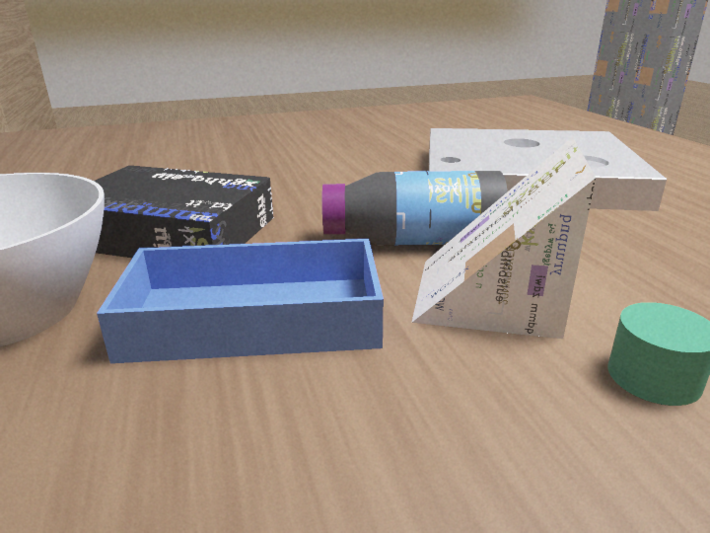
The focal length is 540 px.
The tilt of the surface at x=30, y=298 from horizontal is 64 degrees.
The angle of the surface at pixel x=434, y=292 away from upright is 42 degrees.
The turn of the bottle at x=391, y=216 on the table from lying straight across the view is 0 degrees.
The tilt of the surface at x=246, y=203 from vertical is 0 degrees.
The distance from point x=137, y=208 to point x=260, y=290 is 9.2 cm.
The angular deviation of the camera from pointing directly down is 63 degrees.
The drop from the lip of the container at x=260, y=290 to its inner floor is 2.2 cm.
